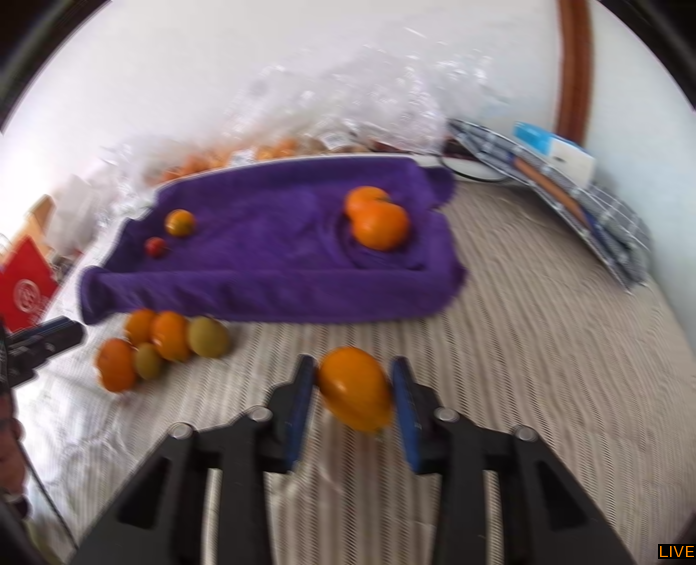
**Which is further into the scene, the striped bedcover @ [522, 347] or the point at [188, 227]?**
the point at [188, 227]

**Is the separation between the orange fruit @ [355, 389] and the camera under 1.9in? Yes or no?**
no

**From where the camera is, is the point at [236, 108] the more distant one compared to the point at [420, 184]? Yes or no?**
yes

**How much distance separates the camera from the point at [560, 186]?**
8.3in

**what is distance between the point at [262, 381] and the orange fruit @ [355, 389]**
2.9in

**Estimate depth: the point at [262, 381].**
5.9in

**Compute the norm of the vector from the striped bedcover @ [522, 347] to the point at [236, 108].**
21.3in

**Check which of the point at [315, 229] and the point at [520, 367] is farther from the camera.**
the point at [315, 229]

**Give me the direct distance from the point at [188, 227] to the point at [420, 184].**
9.9in

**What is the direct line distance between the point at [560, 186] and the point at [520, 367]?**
8.6in

